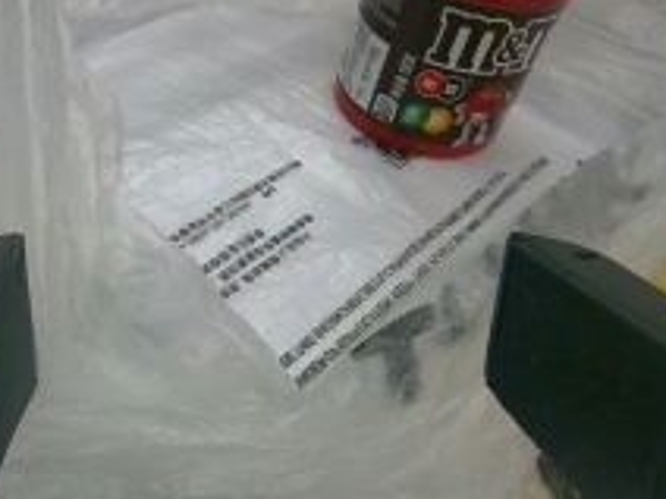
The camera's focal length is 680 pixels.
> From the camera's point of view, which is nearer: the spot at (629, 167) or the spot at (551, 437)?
the spot at (551, 437)
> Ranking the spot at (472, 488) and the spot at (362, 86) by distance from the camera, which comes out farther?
the spot at (362, 86)
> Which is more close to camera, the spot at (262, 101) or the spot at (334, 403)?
the spot at (334, 403)
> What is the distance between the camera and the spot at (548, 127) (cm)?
29.2 centimetres
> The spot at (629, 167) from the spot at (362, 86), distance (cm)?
9.4 centimetres
